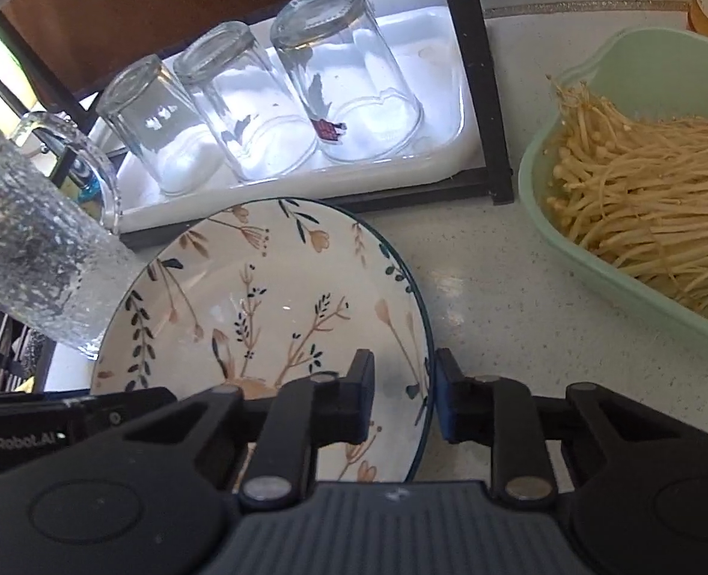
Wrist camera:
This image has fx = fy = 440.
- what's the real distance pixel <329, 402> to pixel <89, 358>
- 24.6 cm
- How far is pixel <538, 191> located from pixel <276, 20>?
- 16.3 cm
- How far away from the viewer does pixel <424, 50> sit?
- 25.5 cm
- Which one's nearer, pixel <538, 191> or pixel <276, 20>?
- Pixel <538, 191>
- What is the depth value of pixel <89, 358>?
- 26.5 cm
